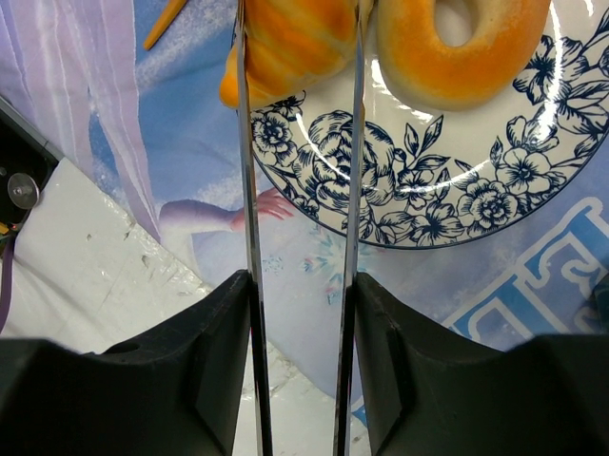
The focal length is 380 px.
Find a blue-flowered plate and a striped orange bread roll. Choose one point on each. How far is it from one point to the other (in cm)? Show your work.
Blue-flowered plate: at (400, 185), depth ≈ 23.6 cm
Striped orange bread roll: at (296, 38), depth ≈ 17.6 cm
Offset in the image plane ≈ 9.0 cm
Depth offset = 23.6 - 17.6 = 6.0 cm
Straight-line distance = sqrt(offset in the image plane^2 + depth offset^2) = sqrt(9.0^2 + 6.0^2) = 10.8 cm
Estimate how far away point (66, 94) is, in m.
0.278
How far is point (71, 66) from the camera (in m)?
0.273
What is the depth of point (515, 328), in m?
0.243
